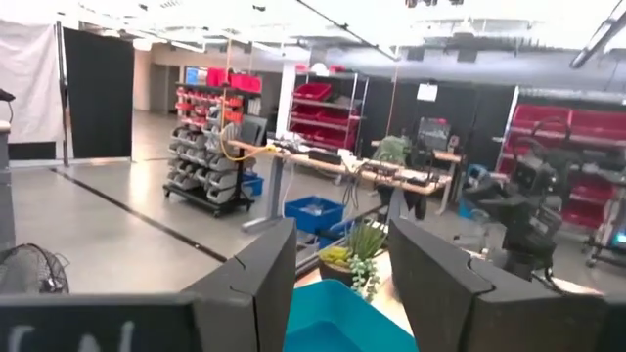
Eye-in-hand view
Tool tip up/down in camera frame to the blue bin at (335, 324): down
the blue bin at (335, 324) forward offset from the gripper tips along the gripper's axis (mm): 298
